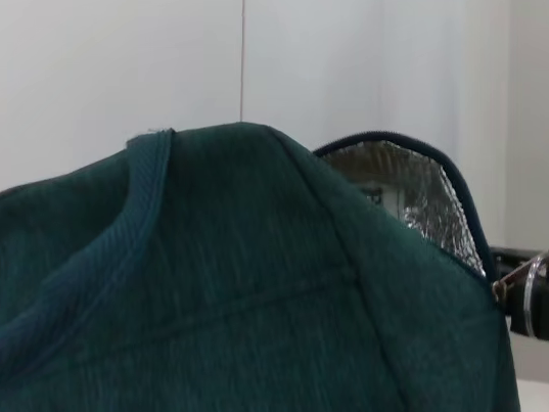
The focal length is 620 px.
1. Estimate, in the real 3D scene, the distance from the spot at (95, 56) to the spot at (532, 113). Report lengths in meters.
roughly 1.260 meters
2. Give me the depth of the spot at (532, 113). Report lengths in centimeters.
roughly 152.9 centimeters
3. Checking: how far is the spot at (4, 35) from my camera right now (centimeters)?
roughly 47.3 centimeters
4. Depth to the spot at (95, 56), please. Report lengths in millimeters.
roughly 542 millimeters
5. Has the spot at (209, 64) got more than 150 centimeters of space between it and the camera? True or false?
false
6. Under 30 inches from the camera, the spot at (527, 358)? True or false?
false
